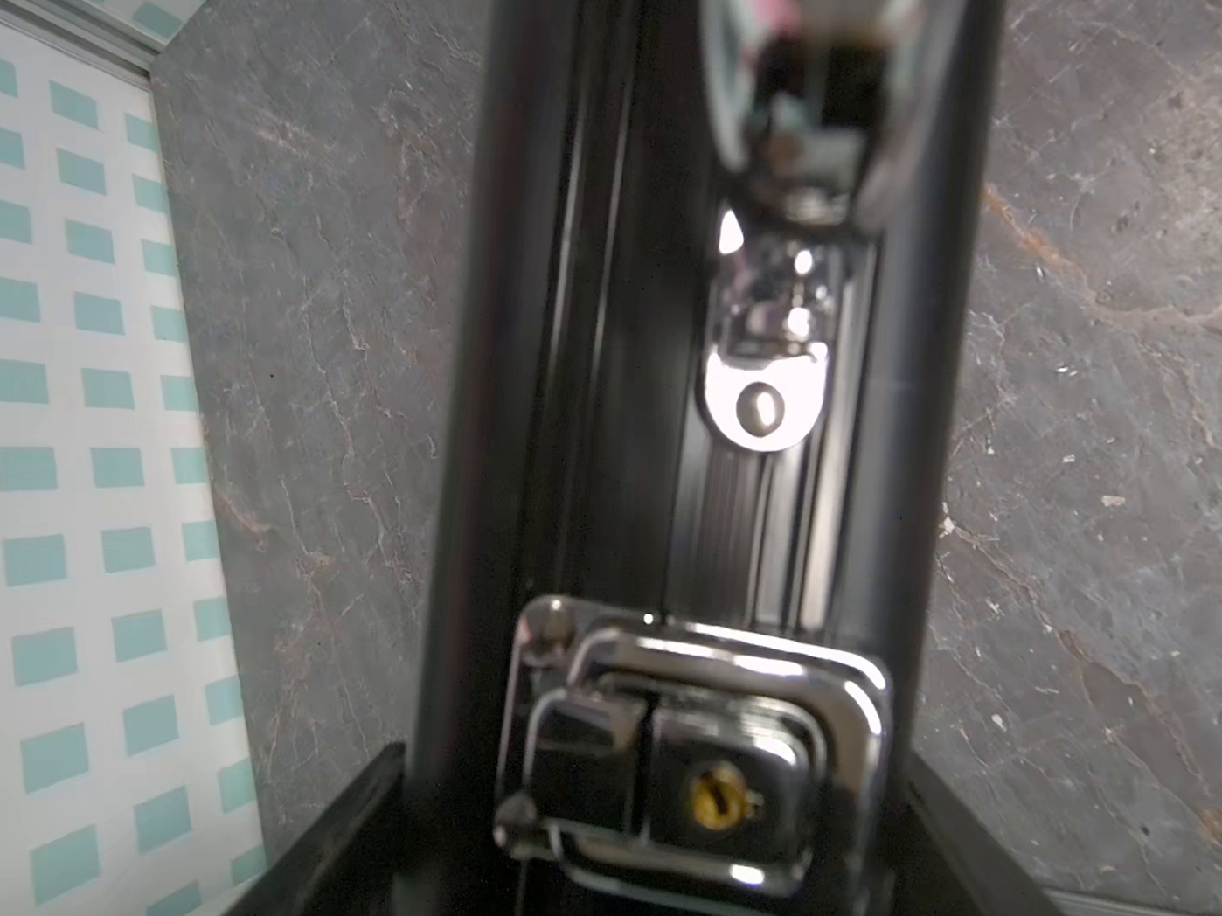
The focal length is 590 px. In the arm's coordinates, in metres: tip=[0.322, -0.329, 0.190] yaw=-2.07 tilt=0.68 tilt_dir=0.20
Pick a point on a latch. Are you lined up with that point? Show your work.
Latch: pixel (690, 752)
Spot straight below the gripper: (645, 774)
Offset right in the picture ≈ 0.019 m
Offset up in the picture ≈ 0.017 m
Picture right, in the arm's axes = (cos(yaw), sin(yaw)) = (cos(-2.07), sin(-2.07)) = (-0.479, -0.878)
Picture up, in the arm's axes = (-sin(yaw), cos(yaw)) = (0.878, -0.479)
Move = offset right × picture right + offset up × picture up = 0.019 × (-0.479, -0.878) + 0.017 × (0.878, -0.479) = (0.006, -0.025) m
Target = tip + move = (0.322, -0.329) + (0.006, -0.025) = (0.328, -0.354) m
Distance to move = √(0.006² + (-0.025)²) = 0.026 m
Lined up (within 0.02 m)? 0.026 ≥ 0.02, so no
